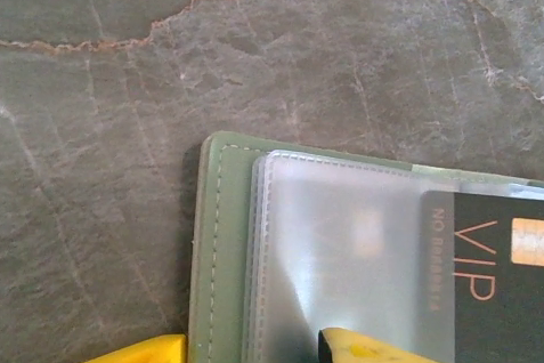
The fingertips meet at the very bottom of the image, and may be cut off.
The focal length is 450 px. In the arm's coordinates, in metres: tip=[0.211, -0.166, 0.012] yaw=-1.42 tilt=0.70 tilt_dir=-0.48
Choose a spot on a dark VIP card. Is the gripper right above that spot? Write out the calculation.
Dark VIP card: pixel (532, 301)
Spot straight below the gripper: (257, 353)
Gap right in the image ≈ 0.086 m
Gap up in the image ≈ 0.004 m
Image right, in the arm's axes = (cos(yaw), sin(yaw)) = (cos(-1.42), sin(-1.42)) = (0.150, -0.989)
Image up, in the arm's axes = (-sin(yaw), cos(yaw)) = (0.989, 0.150)
Move = gap right · image right + gap up · image up = 0.086 · (0.150, -0.989) + 0.004 · (0.989, 0.150) = (0.017, -0.084) m
Goal = tip + move = (0.211, -0.166) + (0.017, -0.084) = (0.228, -0.250) m
Distance to move = √(0.017² + (-0.084)²) = 0.086 m
Lined up (within 0.02 m)? 0.086 ≥ 0.02, so no
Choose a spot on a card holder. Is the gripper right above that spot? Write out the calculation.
Card holder: pixel (218, 290)
Spot straight below the gripper: (257, 353)
Gap right in the image ≈ -0.009 m
Gap up in the image ≈ 0.014 m
Image right, in the arm's axes = (cos(yaw), sin(yaw)) = (cos(-1.42), sin(-1.42)) = (0.150, -0.989)
Image up, in the arm's axes = (-sin(yaw), cos(yaw)) = (0.989, 0.150)
Move = gap right · image right + gap up · image up = -0.009 · (0.150, -0.989) + 0.014 · (0.989, 0.150) = (0.012, 0.011) m
Goal = tip + move = (0.211, -0.166) + (0.012, 0.011) = (0.223, -0.155) m
Distance to move = √(0.012² + 0.011²) = 0.016 m
Lined up (within 0.02 m)? 0.016 < 0.02, so yes
